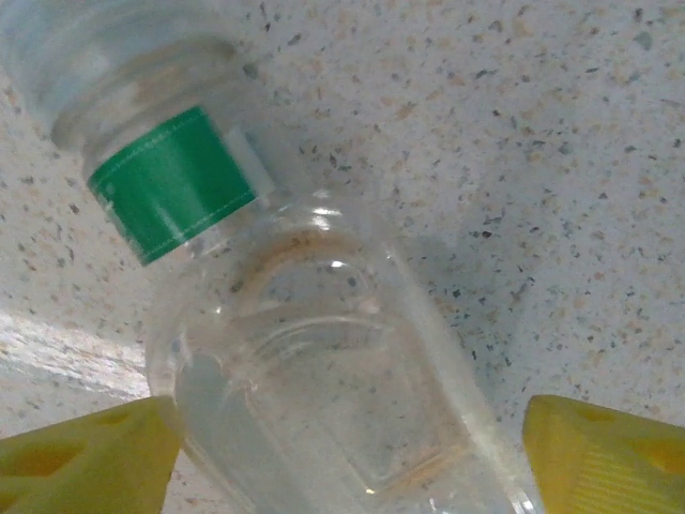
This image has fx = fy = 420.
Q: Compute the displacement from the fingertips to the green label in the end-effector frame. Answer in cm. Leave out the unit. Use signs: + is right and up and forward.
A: (-3.0, 5.3, 0.1)
